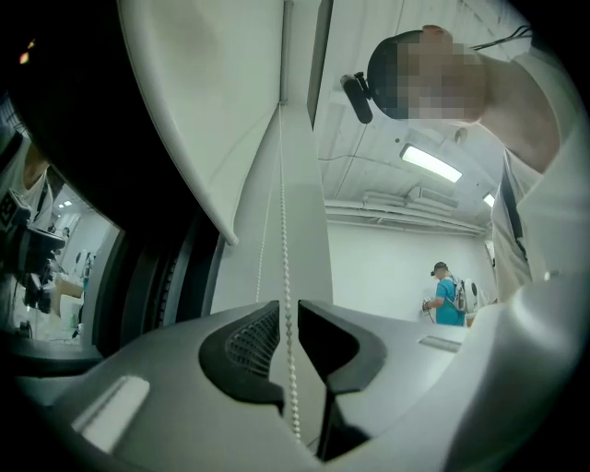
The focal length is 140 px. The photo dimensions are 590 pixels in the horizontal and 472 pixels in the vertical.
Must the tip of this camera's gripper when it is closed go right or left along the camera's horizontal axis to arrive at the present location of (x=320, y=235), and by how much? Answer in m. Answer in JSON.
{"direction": "right", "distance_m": 0.053}

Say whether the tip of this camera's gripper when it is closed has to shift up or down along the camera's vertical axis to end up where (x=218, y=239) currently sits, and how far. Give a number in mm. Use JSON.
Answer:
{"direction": "up", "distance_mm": 44}

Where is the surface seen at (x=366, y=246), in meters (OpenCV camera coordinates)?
(1.206, 0.199, 2.126)

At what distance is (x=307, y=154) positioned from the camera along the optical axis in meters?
0.46

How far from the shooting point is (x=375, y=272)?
193.9 centimetres

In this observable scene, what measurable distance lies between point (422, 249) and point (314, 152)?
10.095 feet

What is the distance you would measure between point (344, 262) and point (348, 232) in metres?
0.53

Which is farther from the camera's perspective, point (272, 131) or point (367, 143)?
point (367, 143)

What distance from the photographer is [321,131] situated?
1147 millimetres

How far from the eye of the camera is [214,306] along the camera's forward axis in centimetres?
22.2

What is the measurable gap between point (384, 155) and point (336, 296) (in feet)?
6.50

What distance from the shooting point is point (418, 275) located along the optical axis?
1.93 m

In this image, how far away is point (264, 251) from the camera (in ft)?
0.93

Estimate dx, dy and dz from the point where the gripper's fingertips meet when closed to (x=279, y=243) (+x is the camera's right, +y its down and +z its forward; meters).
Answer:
(-0.036, -0.034, 0.184)

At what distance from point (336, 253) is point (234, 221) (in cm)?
193.0

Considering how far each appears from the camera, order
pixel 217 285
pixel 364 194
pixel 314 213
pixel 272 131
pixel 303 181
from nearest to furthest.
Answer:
pixel 217 285, pixel 314 213, pixel 303 181, pixel 272 131, pixel 364 194

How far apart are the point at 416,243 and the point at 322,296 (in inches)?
121.70

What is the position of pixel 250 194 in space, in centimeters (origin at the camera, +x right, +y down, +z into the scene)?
(-11.4, -10.8, 35.3)

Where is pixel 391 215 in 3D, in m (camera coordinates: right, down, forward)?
(1.646, -0.324, 2.038)

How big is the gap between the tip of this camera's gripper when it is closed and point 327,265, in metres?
0.18

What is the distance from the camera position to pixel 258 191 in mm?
360

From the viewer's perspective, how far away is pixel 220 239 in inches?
10.35

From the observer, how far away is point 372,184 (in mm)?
1911

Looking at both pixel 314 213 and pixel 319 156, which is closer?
pixel 314 213

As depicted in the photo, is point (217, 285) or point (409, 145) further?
point (409, 145)

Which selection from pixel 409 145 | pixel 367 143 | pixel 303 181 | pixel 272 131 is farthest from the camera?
pixel 367 143

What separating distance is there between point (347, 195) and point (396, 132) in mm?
1189
